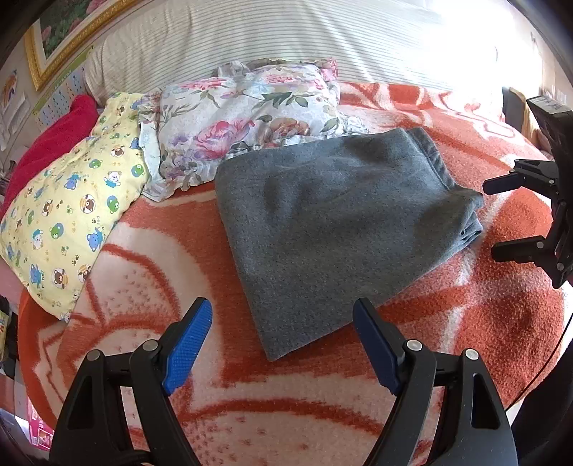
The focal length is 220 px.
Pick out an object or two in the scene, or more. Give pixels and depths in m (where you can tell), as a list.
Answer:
- yellow cartoon-print pillow (68, 208)
- grey pants (333, 222): 0.219 m
- floral pillow (247, 118): 0.353 m
- red blanket (47, 143)
- striped wall (251, 36)

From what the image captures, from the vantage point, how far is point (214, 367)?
186mm

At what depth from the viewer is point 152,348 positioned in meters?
0.066

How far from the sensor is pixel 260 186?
255 mm

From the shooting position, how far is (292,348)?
0.166 metres

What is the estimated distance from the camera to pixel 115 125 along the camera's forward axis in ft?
1.116

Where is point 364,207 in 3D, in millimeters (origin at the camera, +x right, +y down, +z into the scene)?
(86, -35, 219)

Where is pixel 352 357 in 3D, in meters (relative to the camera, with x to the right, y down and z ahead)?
(0.066, 0.109, 0.178)

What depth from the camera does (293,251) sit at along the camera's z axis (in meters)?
0.212

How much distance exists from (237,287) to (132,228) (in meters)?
0.232

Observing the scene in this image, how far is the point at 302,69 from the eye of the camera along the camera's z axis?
38.1 cm

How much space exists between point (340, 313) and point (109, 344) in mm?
296

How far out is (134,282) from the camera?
0.879 feet

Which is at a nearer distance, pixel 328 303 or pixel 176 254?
pixel 328 303

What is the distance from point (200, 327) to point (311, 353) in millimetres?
130

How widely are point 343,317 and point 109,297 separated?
0.328 meters

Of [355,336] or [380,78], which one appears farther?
[380,78]

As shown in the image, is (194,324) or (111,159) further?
(111,159)
